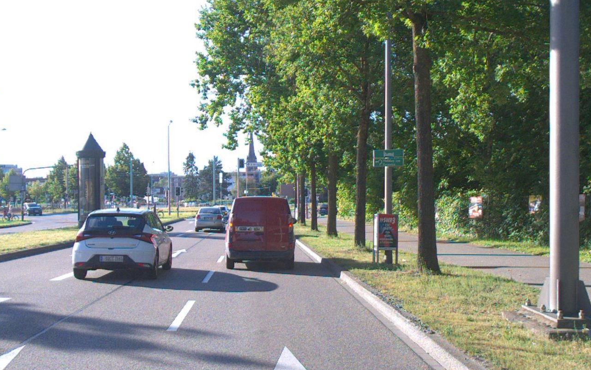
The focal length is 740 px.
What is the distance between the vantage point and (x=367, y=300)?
12.4 metres

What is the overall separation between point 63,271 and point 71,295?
15.7ft

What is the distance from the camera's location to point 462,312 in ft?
31.9

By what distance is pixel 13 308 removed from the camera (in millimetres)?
10956

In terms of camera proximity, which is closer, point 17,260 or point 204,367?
point 204,367

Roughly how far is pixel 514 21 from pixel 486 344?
725cm

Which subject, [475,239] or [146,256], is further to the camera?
[475,239]

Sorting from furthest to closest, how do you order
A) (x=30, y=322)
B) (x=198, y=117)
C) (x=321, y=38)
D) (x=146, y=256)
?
(x=198, y=117), (x=146, y=256), (x=321, y=38), (x=30, y=322)

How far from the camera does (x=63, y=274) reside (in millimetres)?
16624

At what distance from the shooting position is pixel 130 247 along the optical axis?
48.0 feet

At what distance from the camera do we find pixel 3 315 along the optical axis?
1029 cm

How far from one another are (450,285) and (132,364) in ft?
23.4

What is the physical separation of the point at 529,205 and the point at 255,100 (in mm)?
12670

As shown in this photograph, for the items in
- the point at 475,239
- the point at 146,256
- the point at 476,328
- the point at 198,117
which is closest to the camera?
the point at 476,328

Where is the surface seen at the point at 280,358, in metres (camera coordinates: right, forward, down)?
(-0.16, 7.64, 1.70)

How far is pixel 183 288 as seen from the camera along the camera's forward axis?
1410 centimetres

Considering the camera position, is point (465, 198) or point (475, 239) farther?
point (465, 198)

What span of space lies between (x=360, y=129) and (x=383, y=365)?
1747 centimetres

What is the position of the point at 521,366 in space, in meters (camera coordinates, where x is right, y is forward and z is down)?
(1.94, 6.42, 1.48)

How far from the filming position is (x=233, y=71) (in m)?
35.9

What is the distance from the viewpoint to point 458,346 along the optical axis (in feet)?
25.3

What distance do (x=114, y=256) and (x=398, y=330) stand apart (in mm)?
7004

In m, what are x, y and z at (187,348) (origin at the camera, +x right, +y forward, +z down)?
(-1.17, 8.03, 1.70)
